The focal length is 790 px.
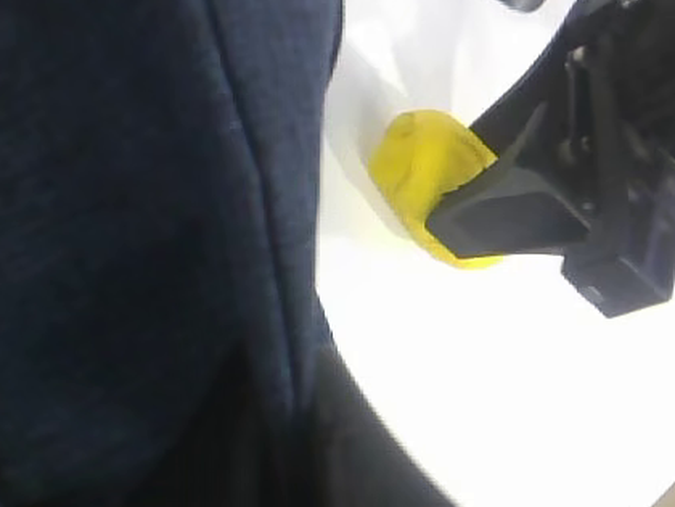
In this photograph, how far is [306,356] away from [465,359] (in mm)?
253

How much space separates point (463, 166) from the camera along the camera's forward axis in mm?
283

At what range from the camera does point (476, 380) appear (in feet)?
1.136

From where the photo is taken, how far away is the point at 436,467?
33.8 cm

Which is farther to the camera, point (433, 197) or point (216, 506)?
point (433, 197)

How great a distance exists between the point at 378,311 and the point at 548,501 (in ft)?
0.395

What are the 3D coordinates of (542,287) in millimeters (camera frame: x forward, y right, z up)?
(361, 90, -14)

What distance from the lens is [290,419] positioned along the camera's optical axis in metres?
0.101

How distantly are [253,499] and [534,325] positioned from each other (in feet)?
0.963

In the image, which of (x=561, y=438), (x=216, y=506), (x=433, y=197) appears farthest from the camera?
(x=561, y=438)

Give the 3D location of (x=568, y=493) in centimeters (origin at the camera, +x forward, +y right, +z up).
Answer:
(37.1, 10.1, -10.5)

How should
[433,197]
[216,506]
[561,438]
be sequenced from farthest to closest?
[561,438] → [433,197] → [216,506]

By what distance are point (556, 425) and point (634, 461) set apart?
0.049 metres

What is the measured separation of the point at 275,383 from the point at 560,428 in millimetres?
296

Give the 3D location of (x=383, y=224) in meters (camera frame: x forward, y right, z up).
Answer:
(0.323, 0.018, 0.012)

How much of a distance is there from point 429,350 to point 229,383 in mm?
237

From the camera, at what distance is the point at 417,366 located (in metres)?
0.332

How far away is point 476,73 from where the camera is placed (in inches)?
13.49

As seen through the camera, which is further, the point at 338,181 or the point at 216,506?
the point at 338,181

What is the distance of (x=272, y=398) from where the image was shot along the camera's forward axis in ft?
0.327

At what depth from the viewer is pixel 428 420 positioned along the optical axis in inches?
13.19

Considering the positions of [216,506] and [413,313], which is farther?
[413,313]

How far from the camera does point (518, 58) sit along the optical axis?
352 mm
